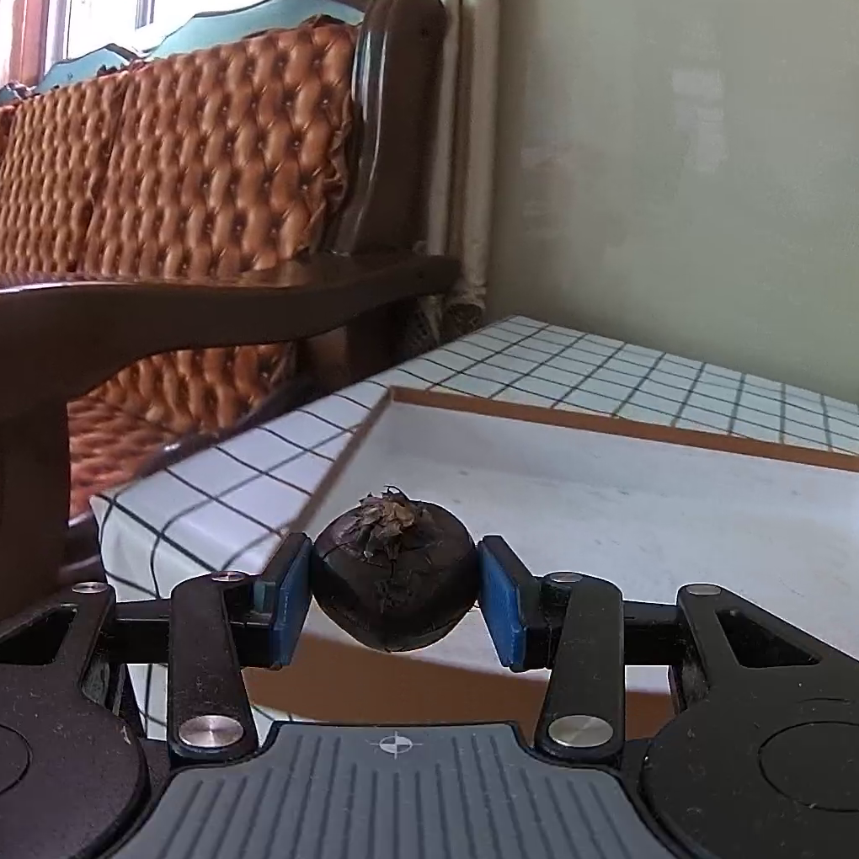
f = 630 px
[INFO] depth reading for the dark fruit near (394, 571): 5 inches
